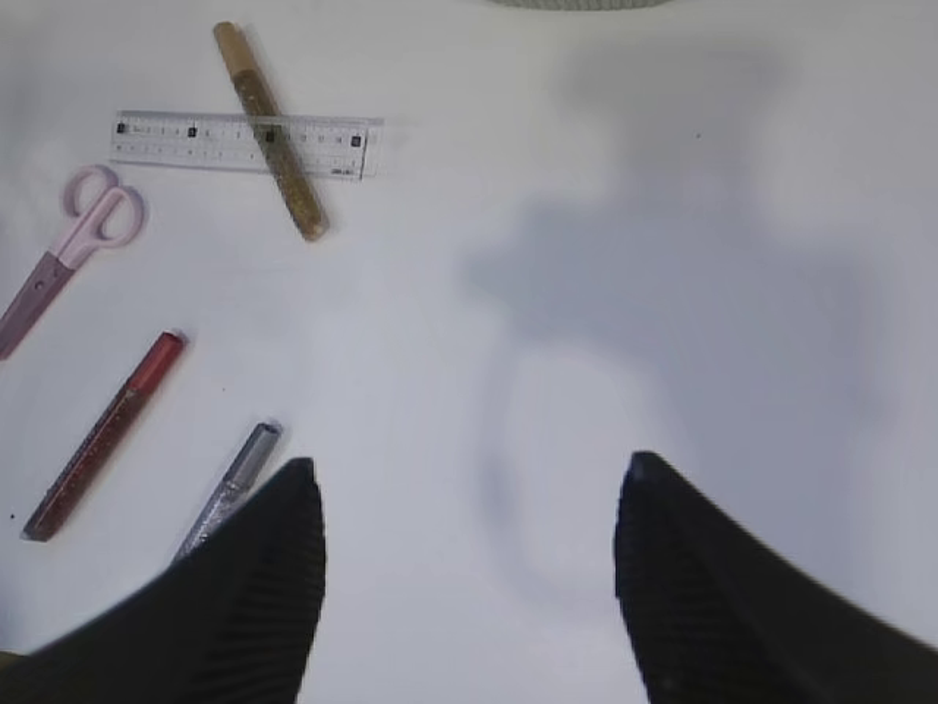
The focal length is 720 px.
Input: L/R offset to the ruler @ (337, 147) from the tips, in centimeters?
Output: Left by 6.0 centimeters
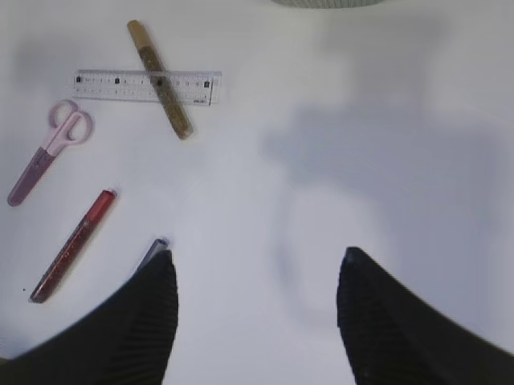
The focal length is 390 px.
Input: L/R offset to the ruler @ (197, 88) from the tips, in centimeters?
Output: Left by 4.8 centimeters
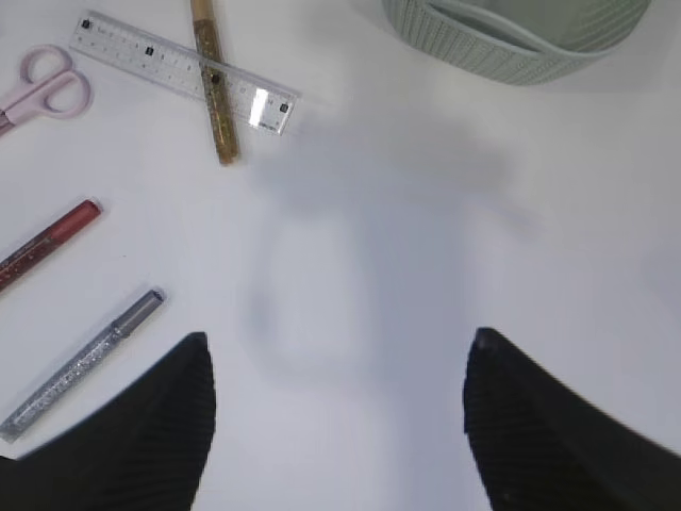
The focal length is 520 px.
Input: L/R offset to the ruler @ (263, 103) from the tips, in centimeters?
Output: Left by 4.5 centimeters
